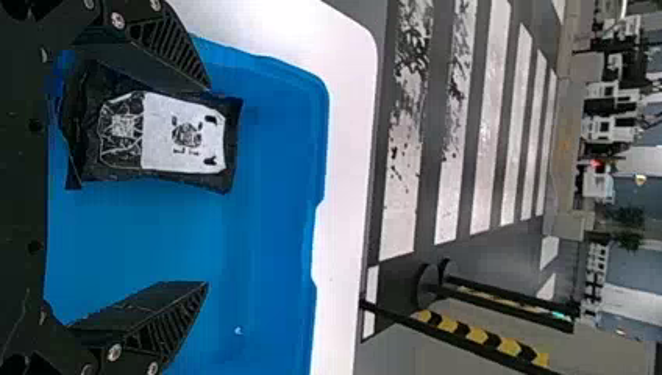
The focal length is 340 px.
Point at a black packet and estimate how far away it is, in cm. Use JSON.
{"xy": [167, 144], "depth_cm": 25.2}
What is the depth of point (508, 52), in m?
3.363
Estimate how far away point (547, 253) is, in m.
6.157
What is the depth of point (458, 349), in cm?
220.4
